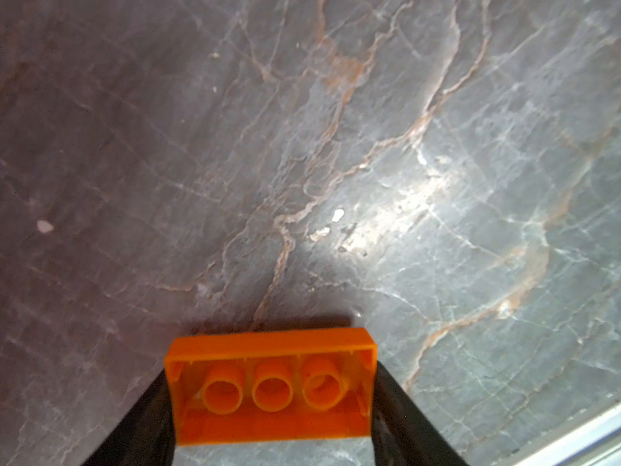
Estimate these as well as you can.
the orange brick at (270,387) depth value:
8.8 centimetres
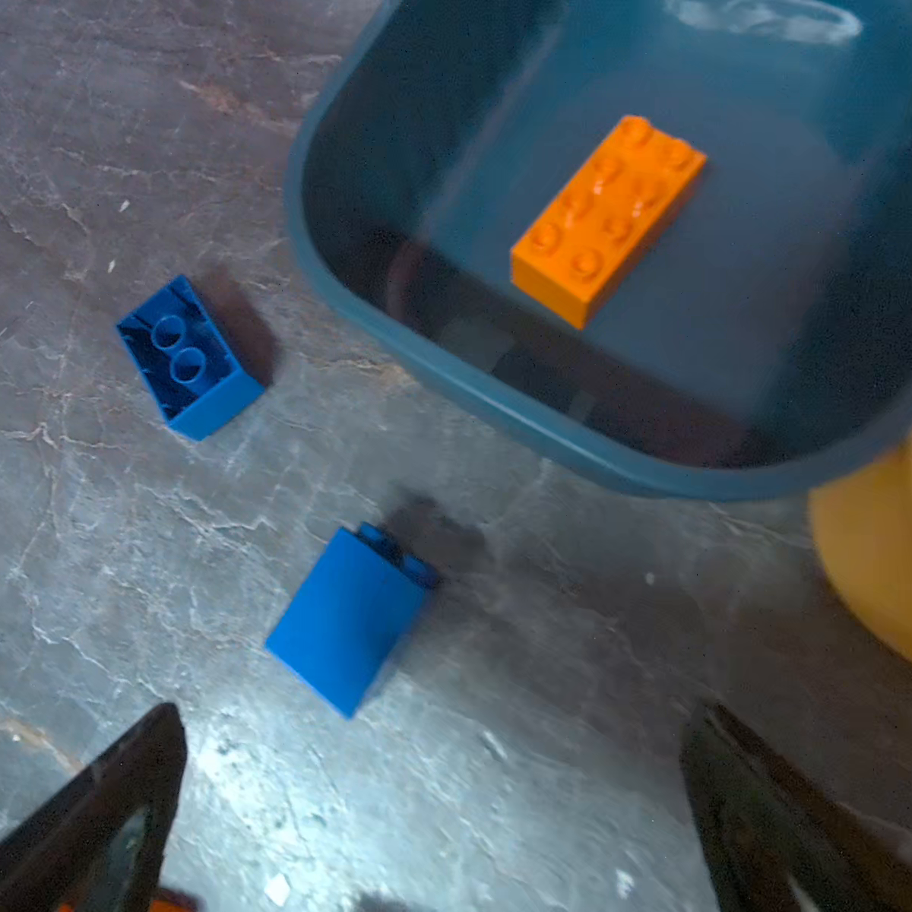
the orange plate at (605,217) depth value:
16.8 centimetres
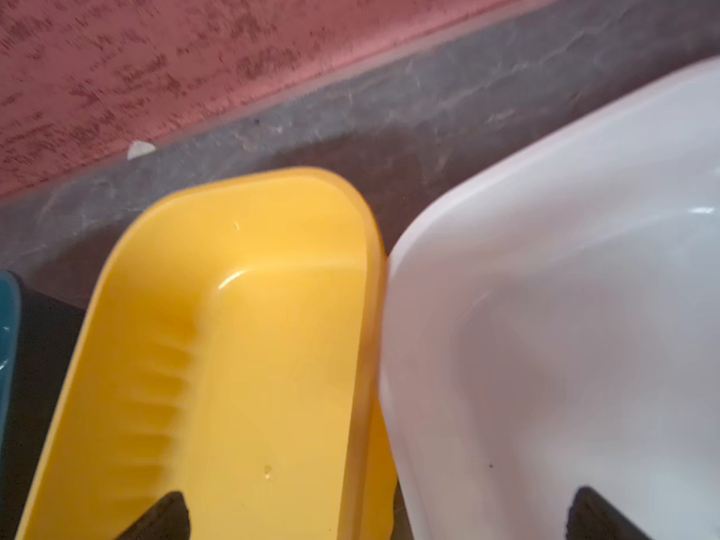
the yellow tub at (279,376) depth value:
21.6 centimetres
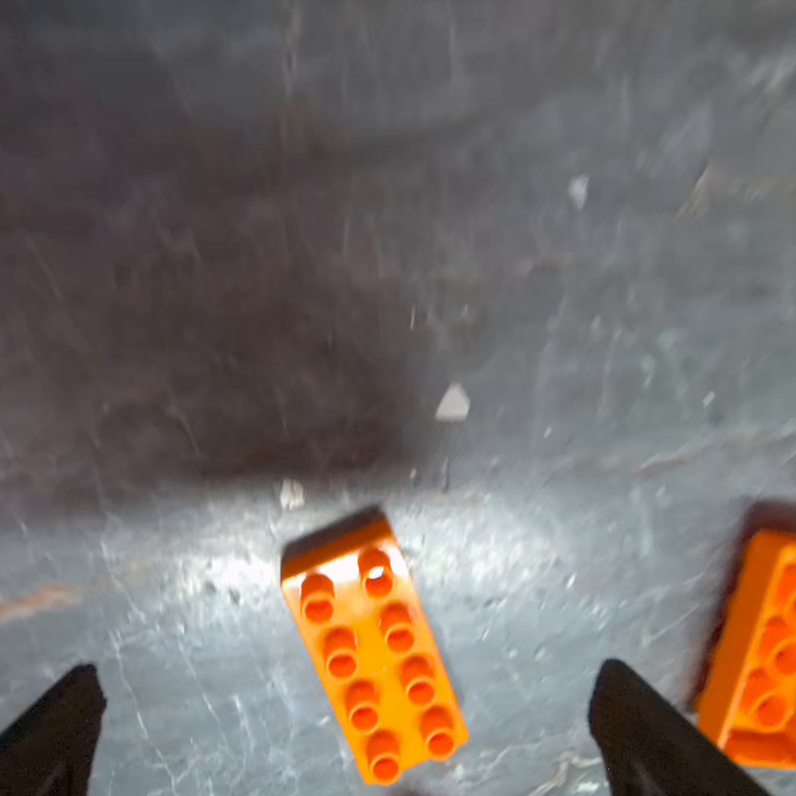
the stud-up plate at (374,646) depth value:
14.1 centimetres
